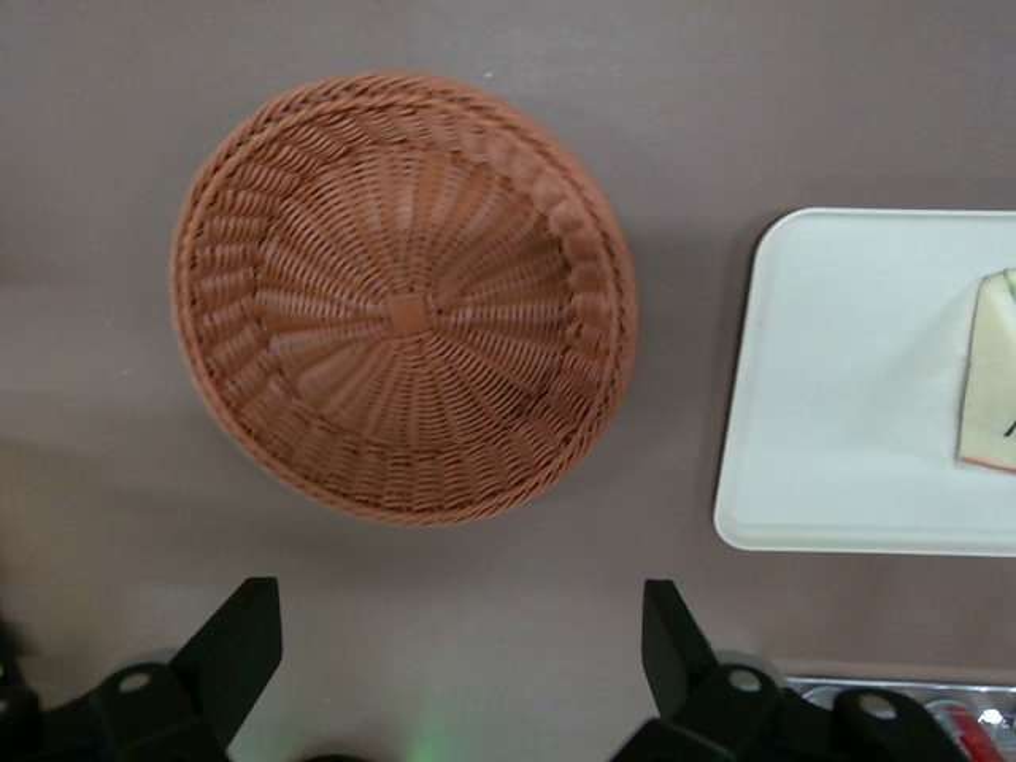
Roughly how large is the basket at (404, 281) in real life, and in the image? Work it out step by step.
Real span ≈ 28.5 cm
Edges: (173, 300), (634, 300)
Span in the image = 634 - 173 = 461 px
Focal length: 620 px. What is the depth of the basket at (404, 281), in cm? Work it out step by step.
Depth = focal length · real span / span in the image = 620 · 28.5 / 461 = 38.3 cm
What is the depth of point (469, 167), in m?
0.387
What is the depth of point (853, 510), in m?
0.486
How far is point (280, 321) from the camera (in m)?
0.431
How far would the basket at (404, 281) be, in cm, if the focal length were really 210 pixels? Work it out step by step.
Depth = focal length · real span / span in the image = 210 · 28.5 / 461 = 13.0 cm
